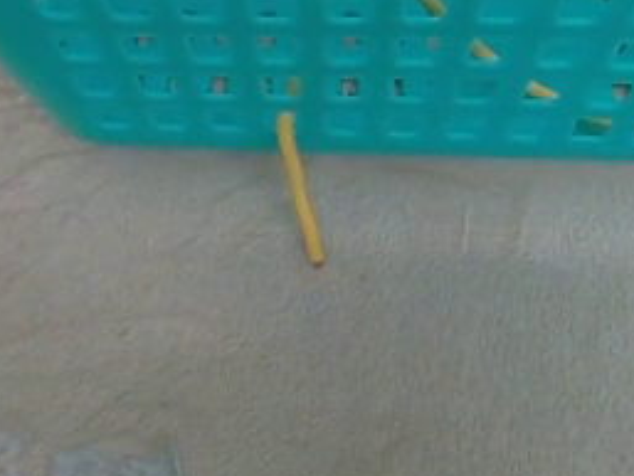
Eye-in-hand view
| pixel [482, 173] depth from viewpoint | 7.5 inches. |
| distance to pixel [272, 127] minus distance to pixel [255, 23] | 1.4 inches. |
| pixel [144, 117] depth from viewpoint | 6.9 inches. |
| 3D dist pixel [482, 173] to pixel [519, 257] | 0.7 inches. |
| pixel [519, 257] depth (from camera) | 7.1 inches. |
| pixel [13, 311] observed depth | 6.9 inches. |
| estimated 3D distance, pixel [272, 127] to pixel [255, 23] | 1.5 inches. |
